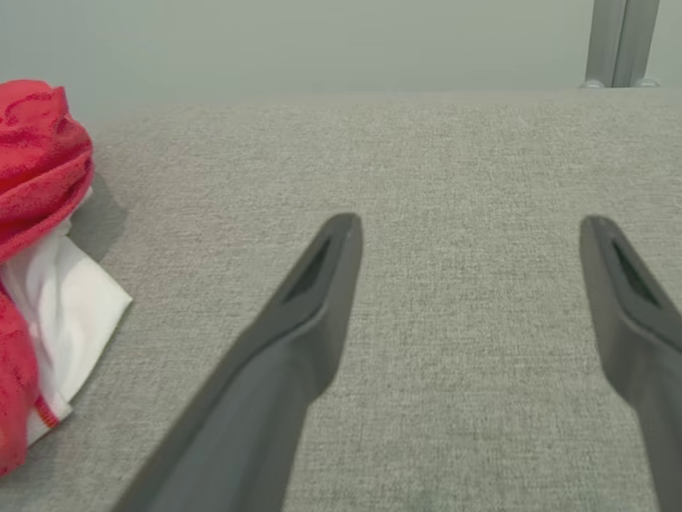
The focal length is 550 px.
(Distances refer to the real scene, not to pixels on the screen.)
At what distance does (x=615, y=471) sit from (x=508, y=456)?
3.1 cm

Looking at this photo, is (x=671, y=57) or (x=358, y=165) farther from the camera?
(x=671, y=57)

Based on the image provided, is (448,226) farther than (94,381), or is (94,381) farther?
(448,226)

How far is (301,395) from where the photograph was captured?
3.22 inches

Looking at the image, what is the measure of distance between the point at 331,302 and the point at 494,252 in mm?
150

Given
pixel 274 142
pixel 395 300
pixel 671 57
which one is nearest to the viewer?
pixel 395 300

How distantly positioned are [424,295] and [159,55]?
0.604 meters

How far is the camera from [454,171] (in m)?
0.274

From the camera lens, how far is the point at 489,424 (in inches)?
6.67

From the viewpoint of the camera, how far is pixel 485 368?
0.183 m

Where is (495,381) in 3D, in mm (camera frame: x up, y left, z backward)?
(-41, -51, -179)

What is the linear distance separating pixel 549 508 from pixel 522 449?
0.70 inches

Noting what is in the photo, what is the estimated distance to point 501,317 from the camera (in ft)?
0.647

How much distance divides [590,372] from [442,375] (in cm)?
4.9

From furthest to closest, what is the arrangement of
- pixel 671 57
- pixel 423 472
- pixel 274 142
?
pixel 671 57 > pixel 274 142 > pixel 423 472

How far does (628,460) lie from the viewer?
5.98 inches

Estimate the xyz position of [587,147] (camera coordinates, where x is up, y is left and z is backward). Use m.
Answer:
(0.058, -0.133, -0.275)

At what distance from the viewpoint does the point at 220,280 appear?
0.241m

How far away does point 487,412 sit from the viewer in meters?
0.172

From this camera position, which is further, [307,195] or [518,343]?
[307,195]

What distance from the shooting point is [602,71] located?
0.610m

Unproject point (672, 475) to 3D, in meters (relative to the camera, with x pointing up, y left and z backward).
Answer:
(-0.027, -0.040, -0.062)

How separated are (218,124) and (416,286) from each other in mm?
204
